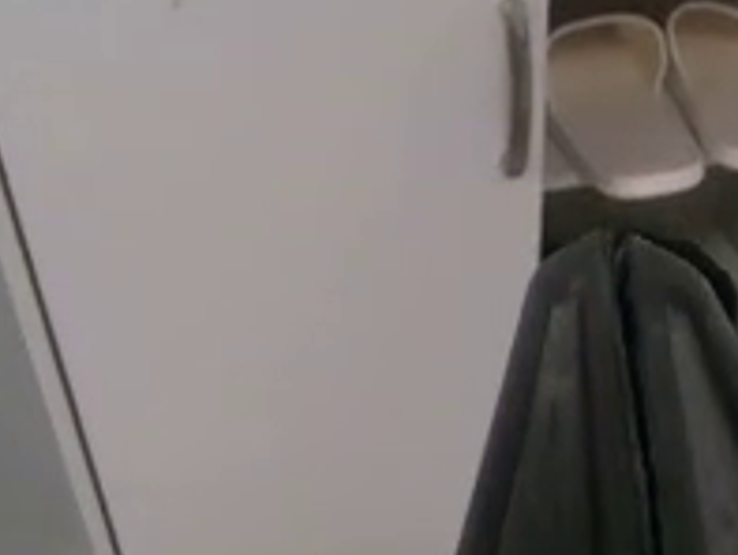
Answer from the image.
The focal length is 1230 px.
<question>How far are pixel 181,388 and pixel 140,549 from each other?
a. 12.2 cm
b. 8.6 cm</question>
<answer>a. 12.2 cm</answer>
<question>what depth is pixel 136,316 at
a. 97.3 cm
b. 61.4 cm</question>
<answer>b. 61.4 cm</answer>
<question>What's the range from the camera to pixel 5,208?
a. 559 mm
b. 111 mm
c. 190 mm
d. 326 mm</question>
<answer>a. 559 mm</answer>
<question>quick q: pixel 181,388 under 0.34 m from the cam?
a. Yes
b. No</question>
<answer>b. No</answer>
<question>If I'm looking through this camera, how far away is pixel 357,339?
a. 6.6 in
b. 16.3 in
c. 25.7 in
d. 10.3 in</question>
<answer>c. 25.7 in</answer>
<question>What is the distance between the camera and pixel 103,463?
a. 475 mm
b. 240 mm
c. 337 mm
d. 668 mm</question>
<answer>d. 668 mm</answer>
